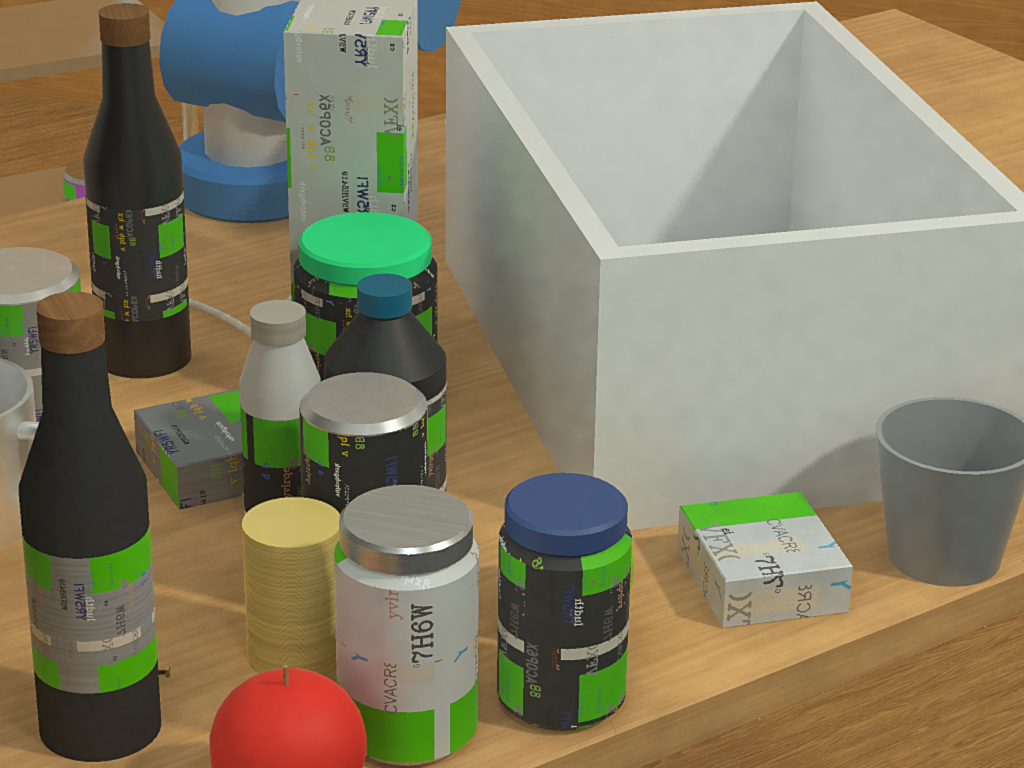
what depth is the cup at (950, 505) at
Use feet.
Looks like 4.4 ft.

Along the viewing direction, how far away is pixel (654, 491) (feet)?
4.7 ft from the camera.

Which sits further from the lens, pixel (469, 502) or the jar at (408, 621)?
Pixel (469, 502) lies farther out.

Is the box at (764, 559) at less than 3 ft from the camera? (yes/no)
No.

